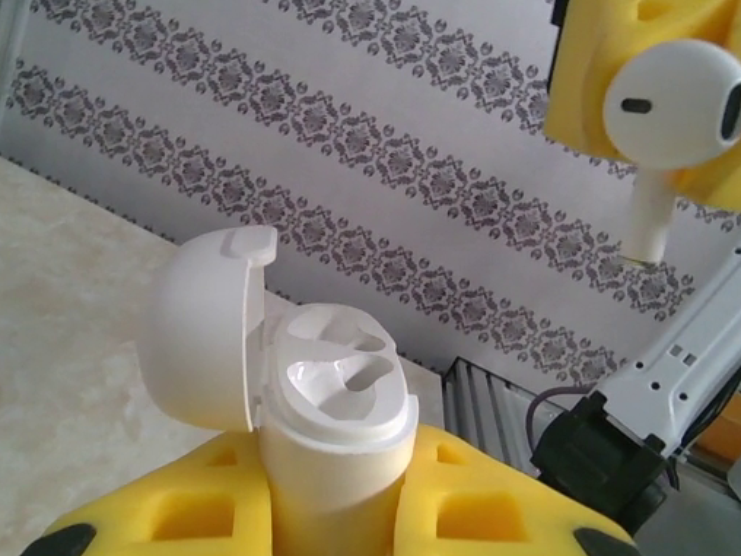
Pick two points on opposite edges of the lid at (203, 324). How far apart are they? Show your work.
True span ≈ 2.7 cm
Endpoints: (193, 424), (213, 232)
Apparent span = sqrt((213 - 193)^2 + (424 - 232)^2) = 193 px
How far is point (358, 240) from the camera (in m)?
0.758
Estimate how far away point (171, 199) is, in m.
0.781
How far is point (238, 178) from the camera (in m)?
0.758
